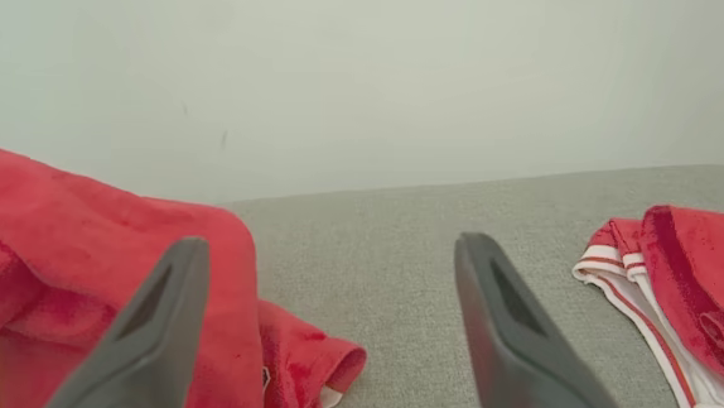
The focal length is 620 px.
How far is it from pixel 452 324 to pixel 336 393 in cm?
7.9

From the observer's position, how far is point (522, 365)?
8.4 centimetres

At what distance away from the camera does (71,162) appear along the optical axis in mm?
642

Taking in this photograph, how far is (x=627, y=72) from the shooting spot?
602 mm

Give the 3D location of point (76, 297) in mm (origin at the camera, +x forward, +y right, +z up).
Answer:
(200, -93, -30)

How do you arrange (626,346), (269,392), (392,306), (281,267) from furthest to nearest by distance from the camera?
(281,267), (392,306), (626,346), (269,392)

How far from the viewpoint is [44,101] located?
61.8 cm

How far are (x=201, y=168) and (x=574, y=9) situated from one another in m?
0.395

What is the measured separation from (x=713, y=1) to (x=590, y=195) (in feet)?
0.851

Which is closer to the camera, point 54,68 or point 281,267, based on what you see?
point 281,267

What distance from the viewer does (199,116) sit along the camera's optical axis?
2.048 ft

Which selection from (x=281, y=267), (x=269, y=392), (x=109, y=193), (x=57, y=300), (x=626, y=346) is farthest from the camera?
(x=281, y=267)

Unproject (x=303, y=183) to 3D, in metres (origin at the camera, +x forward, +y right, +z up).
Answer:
(0.651, -0.060, 0.021)

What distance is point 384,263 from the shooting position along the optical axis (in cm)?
38.0

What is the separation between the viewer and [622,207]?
1.439ft

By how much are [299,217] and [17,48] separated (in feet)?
1.187

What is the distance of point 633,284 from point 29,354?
0.934 ft

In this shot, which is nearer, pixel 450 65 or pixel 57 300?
pixel 57 300

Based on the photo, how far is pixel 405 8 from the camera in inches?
22.89

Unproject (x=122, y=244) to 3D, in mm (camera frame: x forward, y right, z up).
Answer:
(213, -83, -14)

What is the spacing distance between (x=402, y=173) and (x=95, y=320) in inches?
18.51

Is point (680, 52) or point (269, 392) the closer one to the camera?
point (269, 392)

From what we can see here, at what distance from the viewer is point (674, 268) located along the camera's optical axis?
30.3 centimetres
